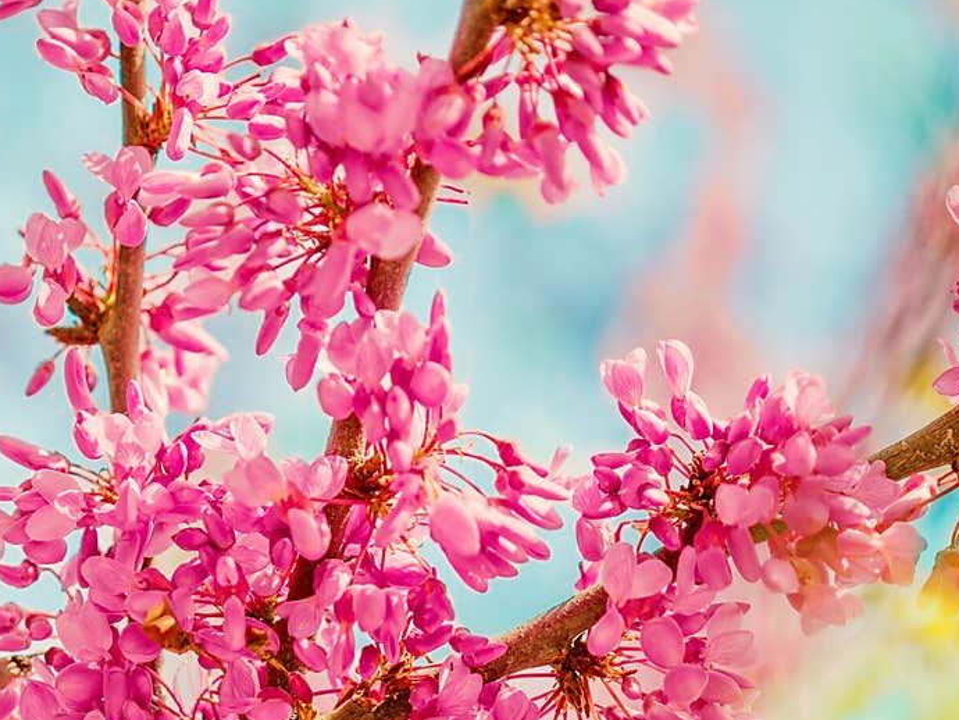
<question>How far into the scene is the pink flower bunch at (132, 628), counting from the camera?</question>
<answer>36.4 centimeters</answer>
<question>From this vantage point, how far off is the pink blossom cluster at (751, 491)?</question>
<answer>34.6 centimeters</answer>
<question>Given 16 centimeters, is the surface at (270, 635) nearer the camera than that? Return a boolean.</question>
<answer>False</answer>
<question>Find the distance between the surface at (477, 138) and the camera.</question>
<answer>33.5 centimeters</answer>
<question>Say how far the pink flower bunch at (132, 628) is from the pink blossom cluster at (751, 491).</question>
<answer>10.7 centimeters</answer>
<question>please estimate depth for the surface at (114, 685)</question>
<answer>36.4 centimeters</answer>
